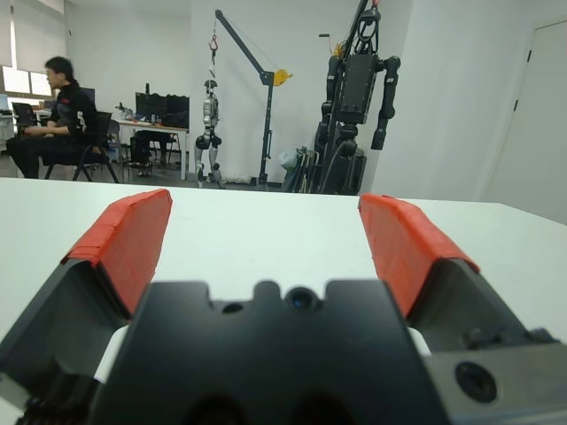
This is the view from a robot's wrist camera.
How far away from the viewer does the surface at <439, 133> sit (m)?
about 2.281 metres
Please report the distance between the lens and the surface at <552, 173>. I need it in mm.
about 1839 millimetres
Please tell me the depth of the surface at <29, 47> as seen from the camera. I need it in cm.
about 375.5 centimetres
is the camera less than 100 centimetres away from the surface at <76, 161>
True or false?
false
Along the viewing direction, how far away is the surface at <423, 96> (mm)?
about 2180 millimetres
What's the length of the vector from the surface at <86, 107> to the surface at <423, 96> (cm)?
about 278.7 centimetres
